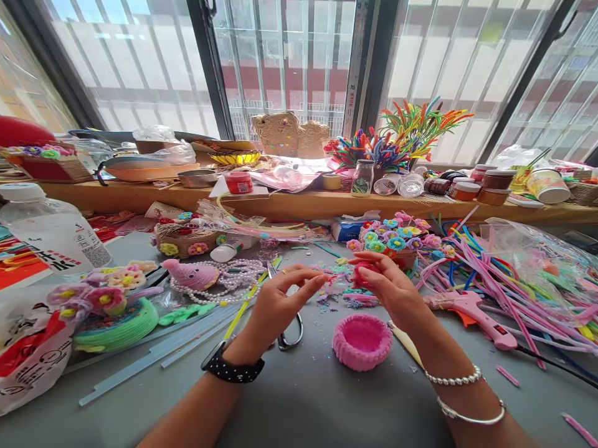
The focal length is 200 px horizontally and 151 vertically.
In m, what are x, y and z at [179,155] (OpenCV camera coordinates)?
(-0.363, -0.286, 0.676)

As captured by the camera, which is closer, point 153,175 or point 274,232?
point 274,232

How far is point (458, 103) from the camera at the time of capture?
86.9 cm

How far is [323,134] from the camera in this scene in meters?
0.991

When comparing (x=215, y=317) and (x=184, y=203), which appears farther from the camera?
(x=184, y=203)

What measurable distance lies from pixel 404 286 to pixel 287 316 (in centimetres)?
12.9

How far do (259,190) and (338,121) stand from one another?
0.763m

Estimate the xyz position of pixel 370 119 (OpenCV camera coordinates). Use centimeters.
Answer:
(34.4, -67.6, 89.7)

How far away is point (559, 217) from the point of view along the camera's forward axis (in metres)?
0.438

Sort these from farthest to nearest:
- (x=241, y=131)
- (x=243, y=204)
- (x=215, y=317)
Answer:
(x=241, y=131)
(x=243, y=204)
(x=215, y=317)

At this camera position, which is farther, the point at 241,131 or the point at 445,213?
the point at 241,131

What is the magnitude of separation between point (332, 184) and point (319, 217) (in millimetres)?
143

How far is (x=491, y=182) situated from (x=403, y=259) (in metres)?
0.391

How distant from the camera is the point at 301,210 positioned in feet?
1.843

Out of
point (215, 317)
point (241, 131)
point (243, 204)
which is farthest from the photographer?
point (241, 131)

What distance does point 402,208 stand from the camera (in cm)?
49.6

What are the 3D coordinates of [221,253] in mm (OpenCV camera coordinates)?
(-151, 79, 428)

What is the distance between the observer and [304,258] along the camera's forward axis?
1.540 ft

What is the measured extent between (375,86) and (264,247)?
40.49 inches

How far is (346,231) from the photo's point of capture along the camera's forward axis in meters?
0.514

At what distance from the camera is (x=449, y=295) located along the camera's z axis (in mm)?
307

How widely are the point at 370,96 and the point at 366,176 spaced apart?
0.672 m

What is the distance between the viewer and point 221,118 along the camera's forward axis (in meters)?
1.023
